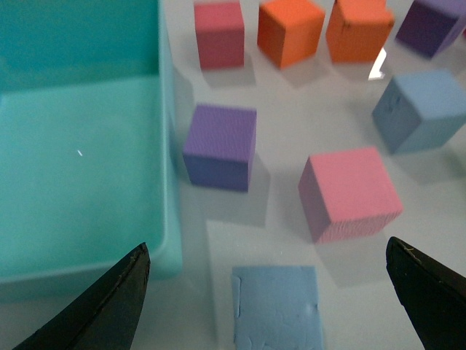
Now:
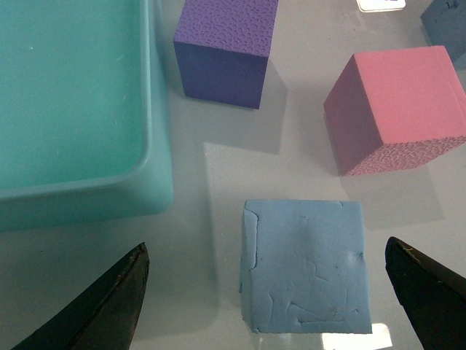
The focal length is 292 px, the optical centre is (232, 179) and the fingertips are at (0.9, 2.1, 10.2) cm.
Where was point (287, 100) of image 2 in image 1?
[271, 182]
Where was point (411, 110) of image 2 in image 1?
[352, 196]
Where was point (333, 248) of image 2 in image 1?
[295, 301]
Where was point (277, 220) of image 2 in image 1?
[254, 281]
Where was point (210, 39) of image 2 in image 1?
[207, 150]
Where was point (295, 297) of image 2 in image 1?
[268, 340]
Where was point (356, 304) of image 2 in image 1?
[313, 344]
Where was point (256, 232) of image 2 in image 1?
[239, 291]
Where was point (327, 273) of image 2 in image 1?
[291, 320]
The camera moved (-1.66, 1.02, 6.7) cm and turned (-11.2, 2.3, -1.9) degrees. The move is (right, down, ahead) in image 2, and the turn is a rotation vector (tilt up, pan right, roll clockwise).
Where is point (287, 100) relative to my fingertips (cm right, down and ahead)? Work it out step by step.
Same point in image 1: (271, 182)
Lens distortion: small
Without the rotation = (271, 182) rotated by (11.2, -2.3, 1.9) degrees = (260, 126)
Shift in x = 260 - 287 = -27 px
Pixels from centre = 260 - 232 = 28 px
Depth = (focal length · move right - pixels from centre · move ahead) / shift = (292 · (-1.66) - 28 · 6.7) / (-27) = (-484.72 - 187.6) / (-27) = -672.32 / (-27) = 24.9 cm
Right of the camera = (x - centre x) · depth / focal length = (287 - 232) · 24.9 / 292 = 4.7 cm
Down from the camera = (y - centre y) · depth / focal length = (100 - 179) · 24.9 / 292 = -6.7 cm
Offset = (right, down, depth) - fingertips = (4.7, -6.7, 24.9) - (0.9, 2.1, 10.2) = (3.8, -8.8, 14.7) cm
Between the fingers? no
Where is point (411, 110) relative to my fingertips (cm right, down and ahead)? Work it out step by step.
Same point in image 1: (352, 196)
Lens distortion: small
Without the rotation = (352, 196) rotated by (11.2, -2.3, 1.9) degrees = (340, 143)
Shift in x = 340 - 411 = -71 px
Pixels from centre = 340 - 232 = 108 px
Depth = (focal length · move right - pixels from centre · move ahead) / shift = (292 · (-1.66) - 108 · 6.7) / (-71) = (-484.72 - 723.6) / (-71) = -1208.32 / (-71) = 17.0 cm
Right of the camera ≈ 10.6 cm
Down from the camera ≈ -4.1 cm
Offset = (right, down, depth) - fingertips = (10.6, -4.1, 17.0) - (0.9, 2.1, 10.2) = (9.7, -6.2, 6.8) cm
Between the fingers? no
